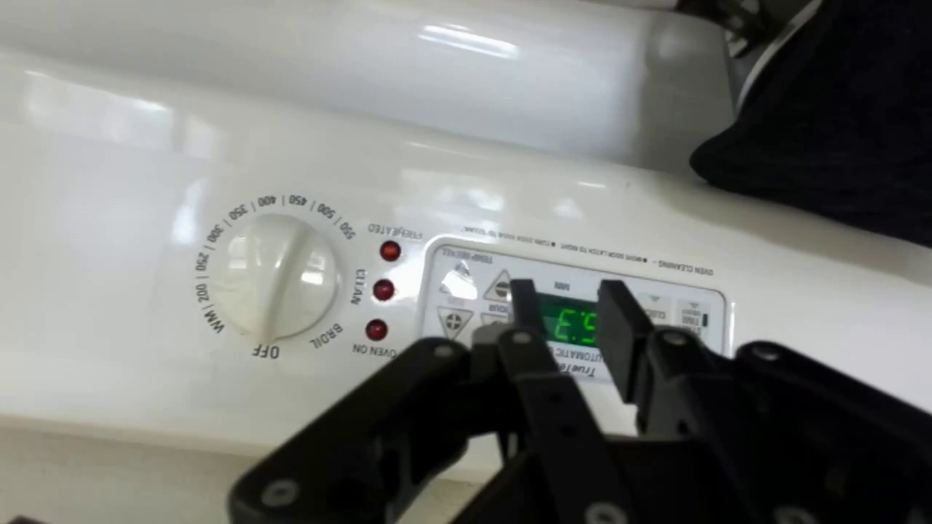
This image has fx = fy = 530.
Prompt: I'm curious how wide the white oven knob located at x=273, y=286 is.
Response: 4.7 cm.

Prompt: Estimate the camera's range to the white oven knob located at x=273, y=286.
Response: 21.4 cm.

